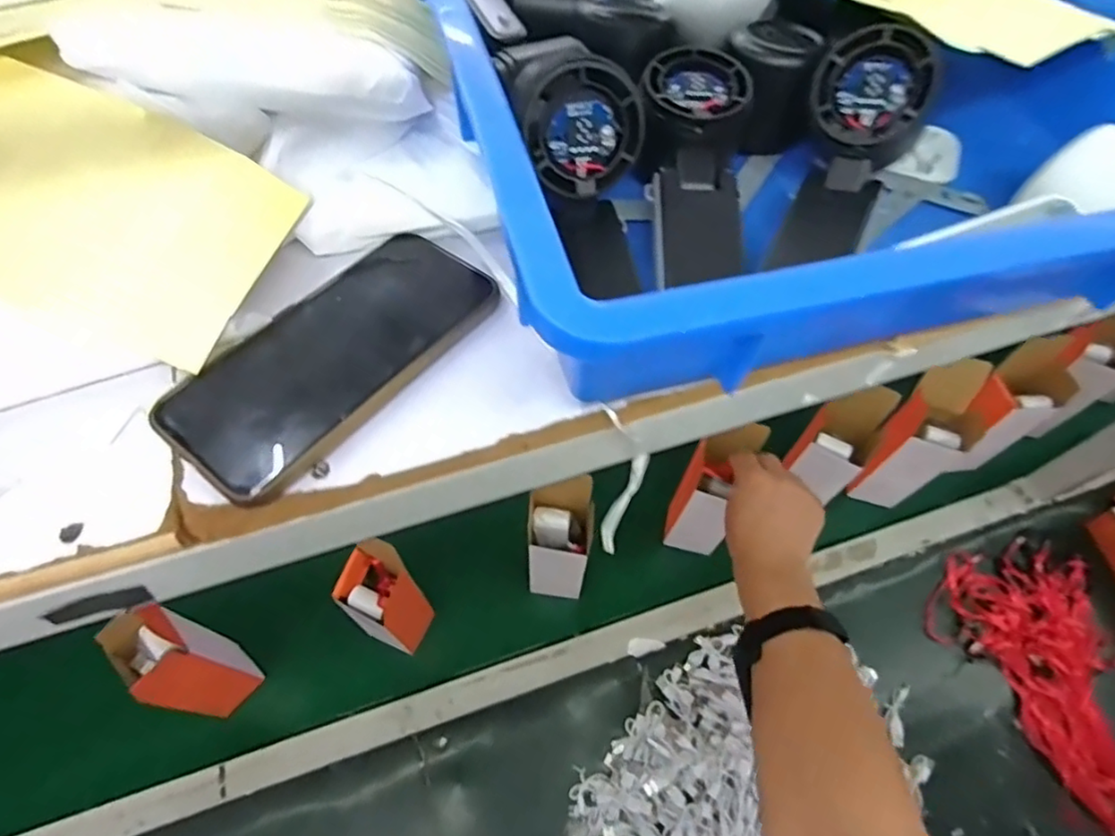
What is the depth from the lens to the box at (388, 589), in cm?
66.7
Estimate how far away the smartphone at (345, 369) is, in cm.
29.1
